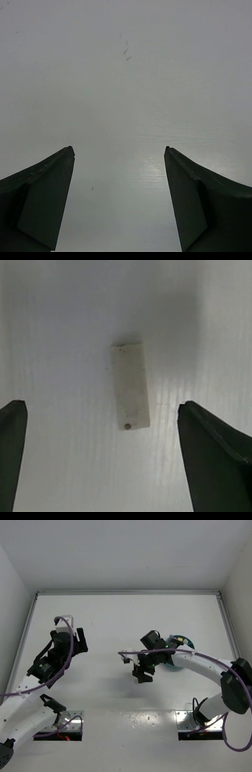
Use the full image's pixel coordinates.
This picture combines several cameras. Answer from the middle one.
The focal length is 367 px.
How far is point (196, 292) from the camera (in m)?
0.219
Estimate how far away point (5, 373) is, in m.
0.241
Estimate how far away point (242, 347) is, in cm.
22.3
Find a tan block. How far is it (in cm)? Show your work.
Pixel: (130, 386)
Edge pixels: (113, 385), (146, 382)
Size in the image = sqrt((146 - 113)^2 + (385 - 382)^2) = 33 px
Real size ≈ 2.0 cm
Distance from the camera = focal length * real size / size in the image = 367 * 2.0 / 33 = 22.2 cm
